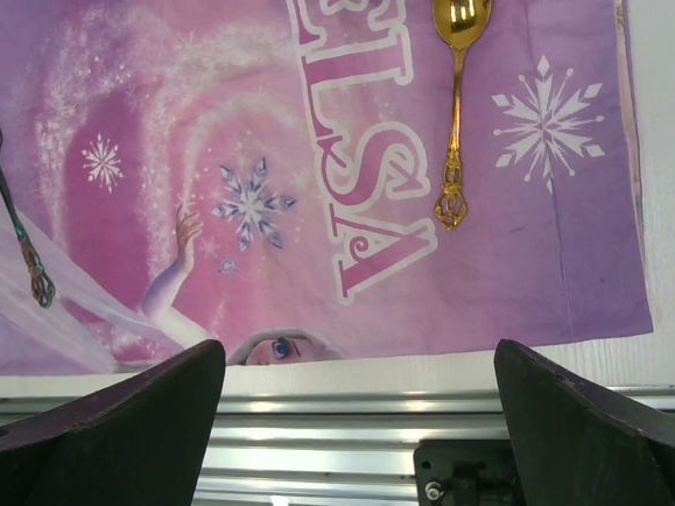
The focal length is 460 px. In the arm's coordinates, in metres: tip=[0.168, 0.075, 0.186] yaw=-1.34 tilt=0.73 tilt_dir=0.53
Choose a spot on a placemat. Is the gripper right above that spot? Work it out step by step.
Placemat: at (556, 257)
Where the gripper would land: (424, 271)
Offset right in the picture ≈ 0.084 m
Offset up in the picture ≈ 0.013 m
Picture right, in the arm's axes = (cos(yaw), sin(yaw)) = (cos(-1.34), sin(-1.34)) = (0.229, -0.973)
Picture up, in the arm's axes = (-sin(yaw), cos(yaw)) = (0.973, 0.229)
Move = offset right × picture right + offset up × picture up = 0.084 × (0.229, -0.973) + 0.013 × (0.973, 0.229) = (0.032, -0.079) m
Target = tip + move = (0.168, 0.075) + (0.032, -0.079) = (0.200, -0.004) m
Distance to move = √(0.032² + (-0.079)²) = 0.085 m
Lined up (within 0.02 m)? 0.085 ≥ 0.02, so no
